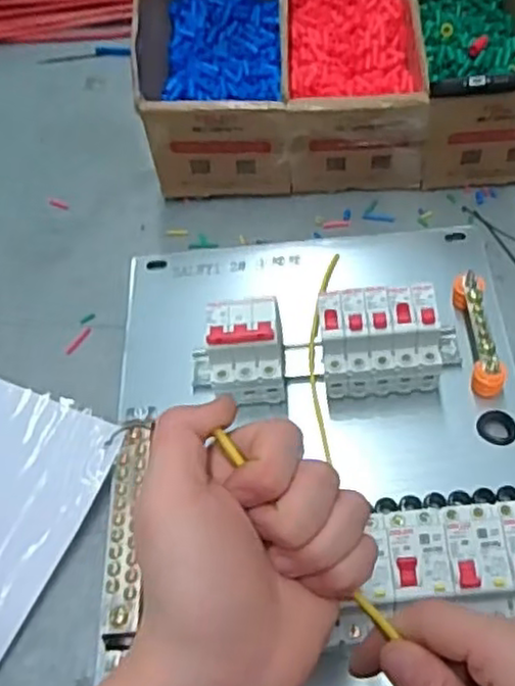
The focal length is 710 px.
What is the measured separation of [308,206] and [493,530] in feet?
1.258

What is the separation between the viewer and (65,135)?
31.20 inches

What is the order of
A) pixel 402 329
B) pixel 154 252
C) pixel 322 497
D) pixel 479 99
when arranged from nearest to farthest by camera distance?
pixel 322 497, pixel 402 329, pixel 479 99, pixel 154 252

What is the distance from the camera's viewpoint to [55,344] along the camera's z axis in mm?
633

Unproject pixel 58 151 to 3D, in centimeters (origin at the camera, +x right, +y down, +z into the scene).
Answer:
(-21.1, -20.6, 78.1)

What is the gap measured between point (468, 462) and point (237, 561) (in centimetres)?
30.1

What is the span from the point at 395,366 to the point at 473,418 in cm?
7.9

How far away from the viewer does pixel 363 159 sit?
666 mm

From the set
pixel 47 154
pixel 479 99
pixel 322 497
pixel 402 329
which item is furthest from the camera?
pixel 47 154

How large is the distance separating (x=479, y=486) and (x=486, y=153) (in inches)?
12.55

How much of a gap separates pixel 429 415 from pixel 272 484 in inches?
11.25

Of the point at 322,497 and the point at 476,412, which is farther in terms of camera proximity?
the point at 476,412

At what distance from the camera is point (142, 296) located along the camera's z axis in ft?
2.120

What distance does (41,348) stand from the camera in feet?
2.069

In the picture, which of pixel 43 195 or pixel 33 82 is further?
pixel 33 82

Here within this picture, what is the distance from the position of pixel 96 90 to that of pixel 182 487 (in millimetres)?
666

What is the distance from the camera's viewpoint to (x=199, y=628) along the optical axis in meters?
0.269

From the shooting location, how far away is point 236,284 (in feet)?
2.095

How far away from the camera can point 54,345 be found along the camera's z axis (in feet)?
2.072

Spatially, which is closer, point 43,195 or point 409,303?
point 409,303

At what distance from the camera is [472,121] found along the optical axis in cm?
61.6

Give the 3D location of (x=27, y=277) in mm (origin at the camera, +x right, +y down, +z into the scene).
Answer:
(-213, -63, 687)

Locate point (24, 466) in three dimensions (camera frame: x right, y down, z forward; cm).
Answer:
(-17.0, 9.0, 54.6)
